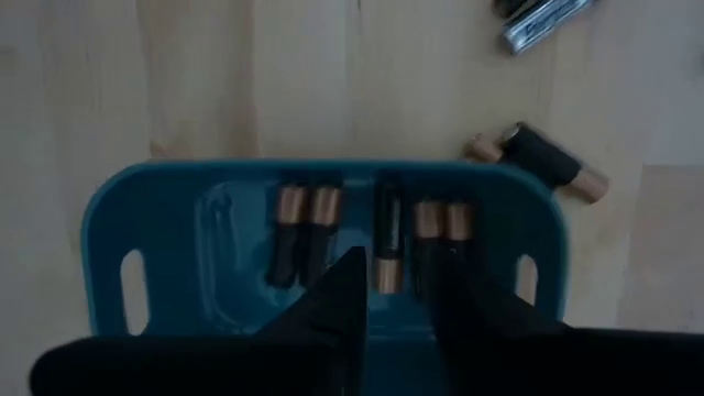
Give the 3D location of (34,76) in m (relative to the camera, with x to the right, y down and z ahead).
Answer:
(-0.148, -0.057, 0.164)

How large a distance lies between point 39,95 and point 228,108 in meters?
0.09

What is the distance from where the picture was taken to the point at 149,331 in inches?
5.48

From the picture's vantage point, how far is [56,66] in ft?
0.54

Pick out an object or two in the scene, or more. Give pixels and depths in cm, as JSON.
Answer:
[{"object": "blue tray", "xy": [165, 220], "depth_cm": 14.8}]

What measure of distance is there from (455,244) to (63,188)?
189mm

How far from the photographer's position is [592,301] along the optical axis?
17.9cm

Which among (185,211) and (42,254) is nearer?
(185,211)

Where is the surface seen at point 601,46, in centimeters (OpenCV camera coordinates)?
(10.8, -6.7, 15.6)

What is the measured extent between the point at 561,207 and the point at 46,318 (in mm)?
269

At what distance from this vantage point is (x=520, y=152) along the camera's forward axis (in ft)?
0.51

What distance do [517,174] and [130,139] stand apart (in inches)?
6.62

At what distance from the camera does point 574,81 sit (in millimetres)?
159

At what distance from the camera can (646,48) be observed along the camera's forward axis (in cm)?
15.6

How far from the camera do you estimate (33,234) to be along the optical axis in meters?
0.18

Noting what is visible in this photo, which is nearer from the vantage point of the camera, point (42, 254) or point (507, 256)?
point (507, 256)

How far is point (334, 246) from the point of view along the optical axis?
0.17 m

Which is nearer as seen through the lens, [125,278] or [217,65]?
[217,65]
